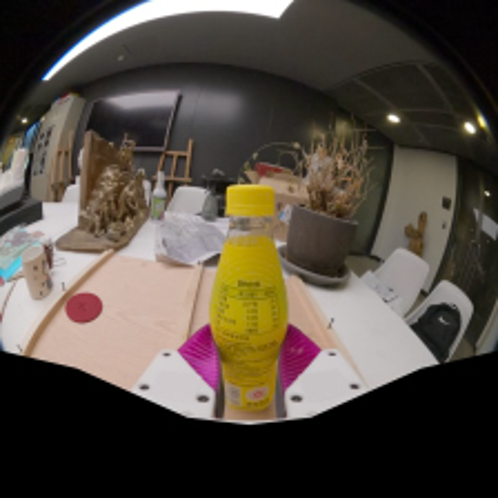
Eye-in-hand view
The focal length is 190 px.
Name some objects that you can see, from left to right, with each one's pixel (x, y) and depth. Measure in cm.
bronze sculpture: [112, 207], 52.0 cm
wooden board: [150, 307], 32.5 cm
white chair: [185, 198], 176.5 cm
cardboard box: [290, 192], 83.8 cm
gray plant pot: [319, 243], 52.5 cm
white chair: [403, 270], 104.7 cm

